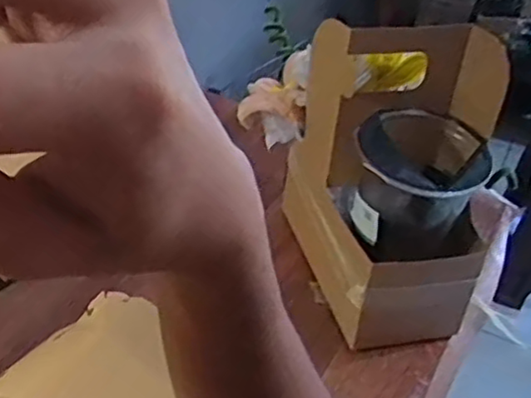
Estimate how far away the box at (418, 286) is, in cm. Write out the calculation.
Edges: (410, 27), (367, 349)
Real span ~ 25.1 cm
Span in pixels = sqrt((410 - 367)**2 + (349 - 27)**2) = 325 px
Focal length ~ 660 px
Distance = focal length * real span / span in pixels = 660 * 25.1 / 325 = 51.0 cm
